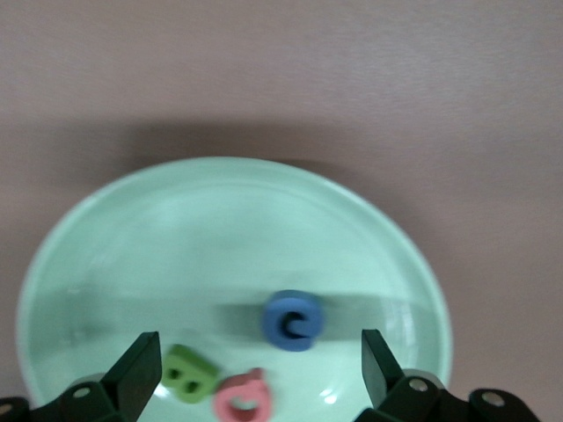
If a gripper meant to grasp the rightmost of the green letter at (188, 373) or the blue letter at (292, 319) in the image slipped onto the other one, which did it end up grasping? the green letter
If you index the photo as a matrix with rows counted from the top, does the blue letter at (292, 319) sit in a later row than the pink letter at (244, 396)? no
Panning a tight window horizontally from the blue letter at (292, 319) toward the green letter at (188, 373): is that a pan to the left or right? left
